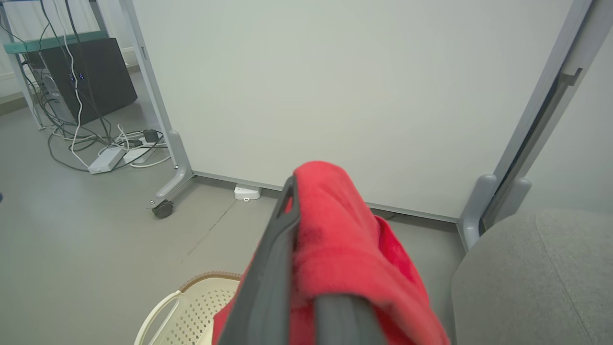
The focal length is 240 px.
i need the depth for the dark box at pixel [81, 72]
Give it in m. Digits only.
1.315
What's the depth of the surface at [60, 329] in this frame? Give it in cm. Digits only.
49.6
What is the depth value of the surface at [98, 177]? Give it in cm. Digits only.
98.1
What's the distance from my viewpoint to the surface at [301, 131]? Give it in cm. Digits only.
65.0
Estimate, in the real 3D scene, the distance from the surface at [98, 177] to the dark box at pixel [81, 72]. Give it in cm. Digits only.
82.2
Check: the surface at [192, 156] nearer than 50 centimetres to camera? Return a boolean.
false
